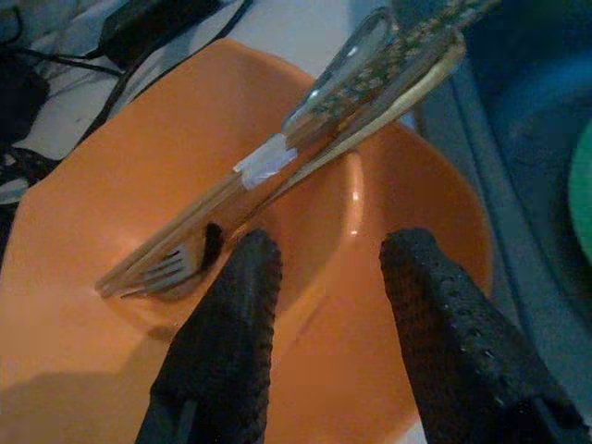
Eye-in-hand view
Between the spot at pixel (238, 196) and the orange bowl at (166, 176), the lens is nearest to the spot at pixel (238, 196).
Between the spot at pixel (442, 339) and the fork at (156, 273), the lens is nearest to the spot at pixel (442, 339).
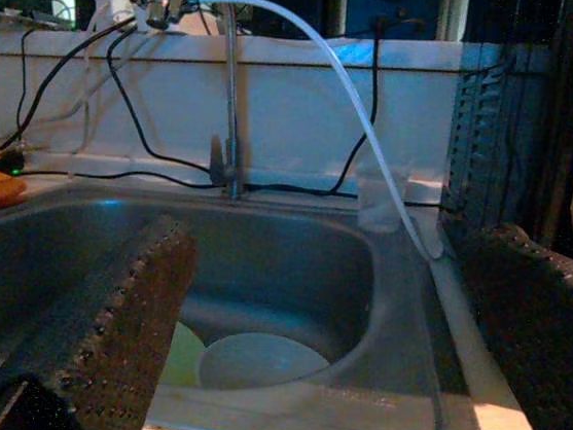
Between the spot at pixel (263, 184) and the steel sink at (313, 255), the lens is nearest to the steel sink at (313, 255).
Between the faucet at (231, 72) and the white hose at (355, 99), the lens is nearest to the white hose.
